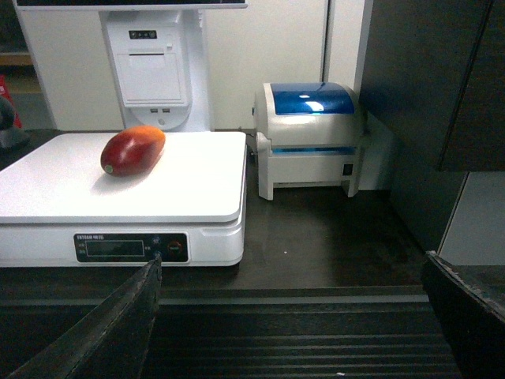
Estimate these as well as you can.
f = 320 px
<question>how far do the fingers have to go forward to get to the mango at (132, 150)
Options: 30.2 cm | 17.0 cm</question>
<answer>30.2 cm</answer>
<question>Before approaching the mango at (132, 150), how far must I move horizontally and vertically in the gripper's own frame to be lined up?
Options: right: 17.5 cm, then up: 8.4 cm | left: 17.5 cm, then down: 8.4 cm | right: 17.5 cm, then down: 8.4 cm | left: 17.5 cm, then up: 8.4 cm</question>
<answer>left: 17.5 cm, then down: 8.4 cm</answer>
